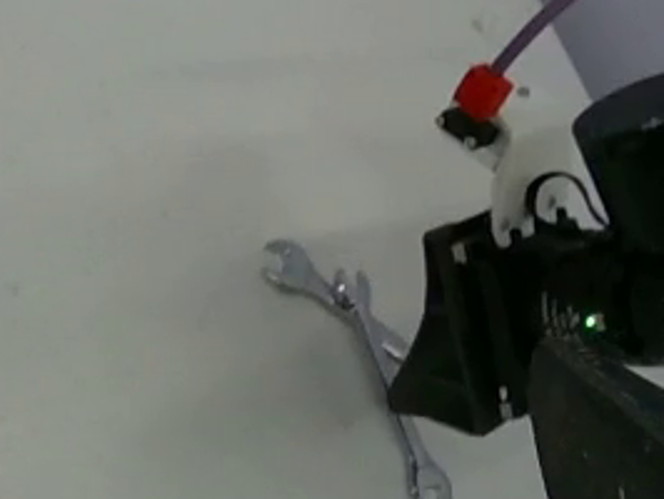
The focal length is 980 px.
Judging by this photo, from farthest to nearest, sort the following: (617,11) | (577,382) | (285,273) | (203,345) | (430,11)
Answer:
(617,11) → (430,11) → (285,273) → (203,345) → (577,382)

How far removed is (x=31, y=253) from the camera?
0.470 metres

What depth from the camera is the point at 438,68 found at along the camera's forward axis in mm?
726

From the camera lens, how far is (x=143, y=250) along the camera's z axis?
20.01 inches

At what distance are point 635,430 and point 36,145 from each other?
0.436 metres

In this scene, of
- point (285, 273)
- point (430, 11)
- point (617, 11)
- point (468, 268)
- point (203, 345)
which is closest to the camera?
point (468, 268)

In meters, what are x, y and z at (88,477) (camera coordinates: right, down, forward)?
(-0.112, 0.105, 0.441)

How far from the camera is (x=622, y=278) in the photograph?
397 mm

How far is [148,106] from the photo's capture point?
550 mm

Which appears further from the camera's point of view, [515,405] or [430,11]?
[430,11]

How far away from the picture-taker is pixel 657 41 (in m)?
0.849

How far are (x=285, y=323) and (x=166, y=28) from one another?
0.633ft

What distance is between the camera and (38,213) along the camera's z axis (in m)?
0.481

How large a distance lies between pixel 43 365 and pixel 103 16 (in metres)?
0.219

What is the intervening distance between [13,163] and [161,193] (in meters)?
0.083

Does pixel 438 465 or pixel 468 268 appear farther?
pixel 438 465

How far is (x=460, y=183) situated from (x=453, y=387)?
0.784 ft

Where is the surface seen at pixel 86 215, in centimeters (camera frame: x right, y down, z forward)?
(-12.7, -1.7, 49.6)

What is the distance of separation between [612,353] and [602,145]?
0.094 metres

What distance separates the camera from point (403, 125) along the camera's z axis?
2.211ft

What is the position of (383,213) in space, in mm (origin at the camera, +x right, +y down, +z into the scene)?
(32, -23, 626)

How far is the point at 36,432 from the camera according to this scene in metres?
0.435
